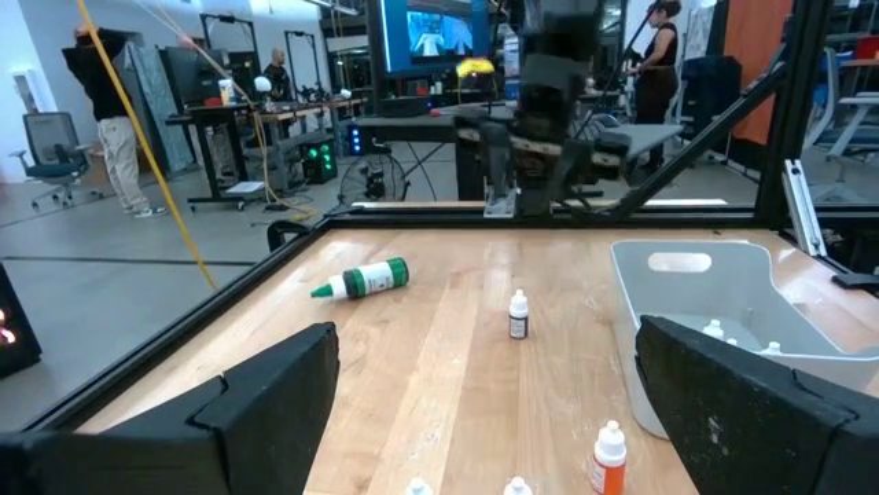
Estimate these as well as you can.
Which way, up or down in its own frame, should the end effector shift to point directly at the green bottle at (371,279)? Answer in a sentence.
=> In the gripper frame, pointing straight at the green bottle at (371,279) requires the gripper to move down.
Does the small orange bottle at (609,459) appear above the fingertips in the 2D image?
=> No.
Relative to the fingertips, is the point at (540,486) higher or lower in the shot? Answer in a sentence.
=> The point at (540,486) is lower in the shot.
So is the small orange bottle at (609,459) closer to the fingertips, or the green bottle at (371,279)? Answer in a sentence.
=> Comparing the small orange bottle at (609,459) with the green bottle at (371,279), the fingertips are nearer to the small orange bottle.
